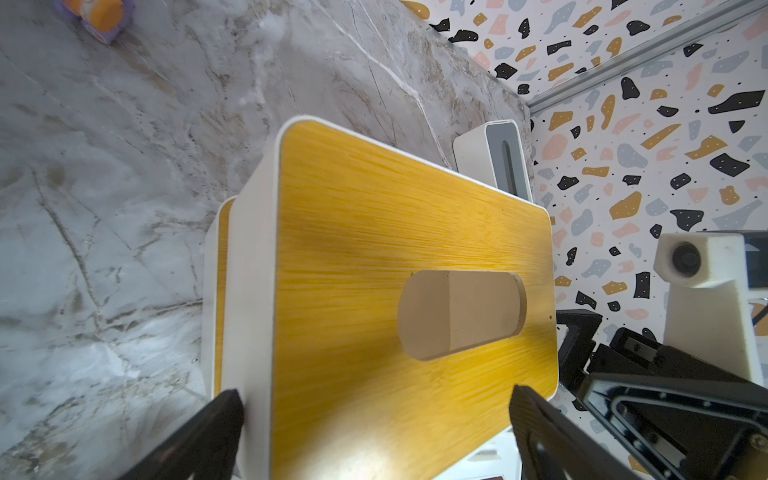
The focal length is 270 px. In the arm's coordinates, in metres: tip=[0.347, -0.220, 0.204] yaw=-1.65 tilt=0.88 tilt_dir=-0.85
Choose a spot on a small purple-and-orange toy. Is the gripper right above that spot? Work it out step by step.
Small purple-and-orange toy: at (101, 16)
Spot straight below the gripper: (378, 402)
Offset right in the picture ≈ -0.100 m
Offset up in the picture ≈ 0.201 m
Picture right, in the arm's axes = (cos(yaw), sin(yaw)) = (cos(-1.65), sin(-1.65)) = (-0.079, -0.997)
Picture up, in the arm's axes = (-sin(yaw), cos(yaw)) = (0.997, -0.079)
Move = offset right · picture right + offset up · picture up = -0.100 · (-0.079, -0.997) + 0.201 · (0.997, -0.079) = (0.208, 0.084) m
Target = tip + move = (0.347, -0.220) + (0.208, 0.084) = (0.555, -0.136) m
Distance to move = √(0.208² + 0.084²) = 0.224 m
Lined up (within 0.02 m)? 0.224 ≥ 0.02, so no
